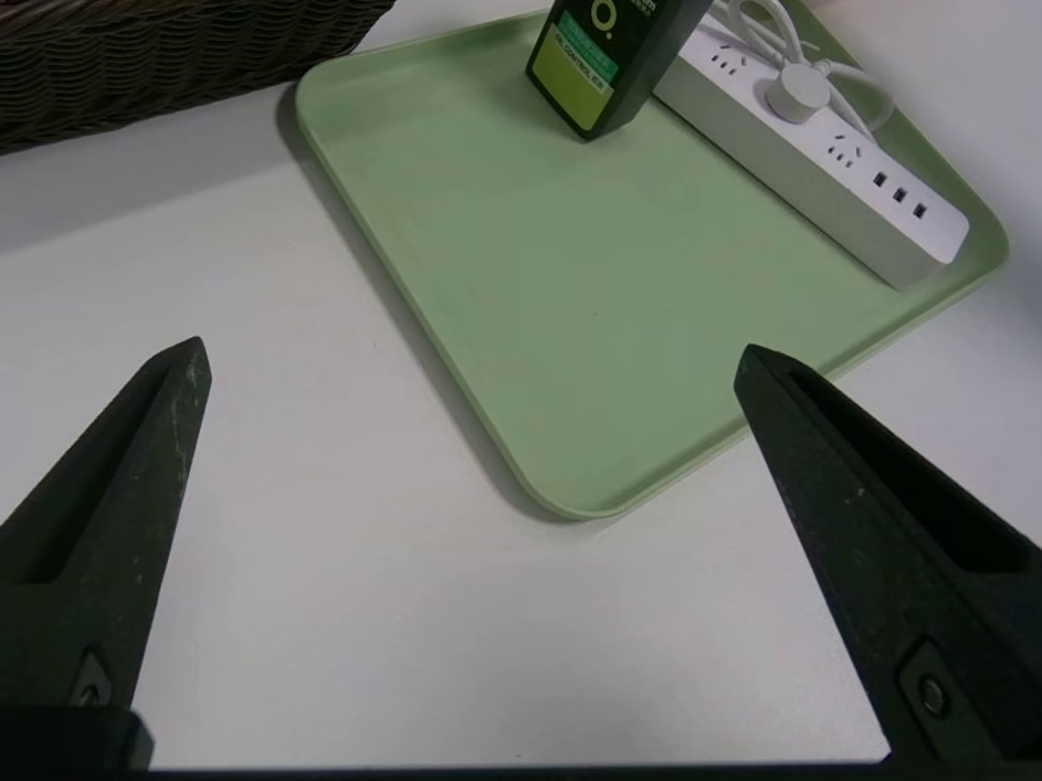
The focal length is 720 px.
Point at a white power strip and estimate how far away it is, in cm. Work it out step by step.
Position in the image: (885, 215)
Edges: (782, 197), (843, 120)
Apparent span = √((843 - 782)² + (197 - 120)²) = 98 px
Physical span ≈ 5.6 cm
Distance from the camera = focal length · physical span / apparent span = 720 · 5.6 / 98 = 41.1 cm
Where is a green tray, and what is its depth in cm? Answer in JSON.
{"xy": [600, 260], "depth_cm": 36.9}
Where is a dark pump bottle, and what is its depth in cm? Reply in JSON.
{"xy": [620, 28], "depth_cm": 34.3}
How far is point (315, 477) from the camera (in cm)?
29.1
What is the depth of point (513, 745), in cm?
26.5
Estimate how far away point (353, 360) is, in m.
0.32
